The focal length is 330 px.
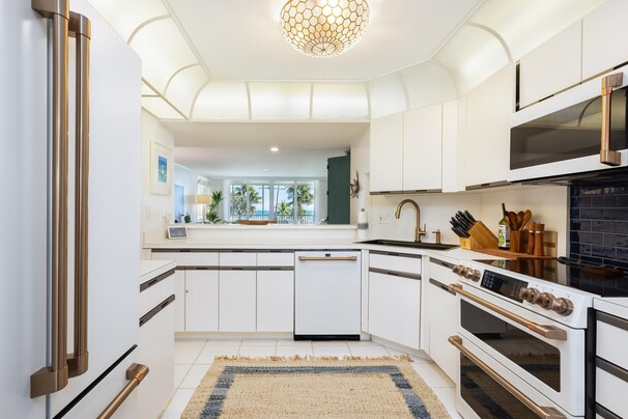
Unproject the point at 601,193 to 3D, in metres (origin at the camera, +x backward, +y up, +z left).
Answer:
(-1.73, 0.09, -1.53)

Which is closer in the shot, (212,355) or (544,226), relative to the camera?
(544,226)

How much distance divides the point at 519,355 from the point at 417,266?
47.4 inches

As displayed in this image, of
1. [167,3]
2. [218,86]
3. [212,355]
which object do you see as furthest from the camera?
[218,86]

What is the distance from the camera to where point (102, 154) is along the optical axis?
2.91ft

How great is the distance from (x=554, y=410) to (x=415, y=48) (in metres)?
2.34

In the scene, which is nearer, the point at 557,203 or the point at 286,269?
the point at 557,203

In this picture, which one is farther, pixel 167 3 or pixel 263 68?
pixel 263 68

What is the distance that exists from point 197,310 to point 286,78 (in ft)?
7.38

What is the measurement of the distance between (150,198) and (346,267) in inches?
75.4

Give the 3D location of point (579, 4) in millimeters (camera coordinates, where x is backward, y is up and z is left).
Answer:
(-1697, 1075, -1395)

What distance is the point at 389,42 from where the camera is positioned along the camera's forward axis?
7.75 feet

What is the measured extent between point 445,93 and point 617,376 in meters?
2.44

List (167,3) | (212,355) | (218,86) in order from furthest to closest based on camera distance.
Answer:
(218,86)
(212,355)
(167,3)

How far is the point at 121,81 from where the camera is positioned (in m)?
0.99

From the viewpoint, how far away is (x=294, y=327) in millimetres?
2936

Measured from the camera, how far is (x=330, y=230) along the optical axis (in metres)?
3.47

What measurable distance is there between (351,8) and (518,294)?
1.61 m

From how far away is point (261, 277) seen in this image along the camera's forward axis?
9.65 feet

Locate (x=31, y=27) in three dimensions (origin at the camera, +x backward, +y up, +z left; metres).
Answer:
(-0.62, 0.35, 0.54)

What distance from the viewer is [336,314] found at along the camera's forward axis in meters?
2.93

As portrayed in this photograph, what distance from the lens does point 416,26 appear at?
2.16 m

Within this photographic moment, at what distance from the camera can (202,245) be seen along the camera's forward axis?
9.62 feet
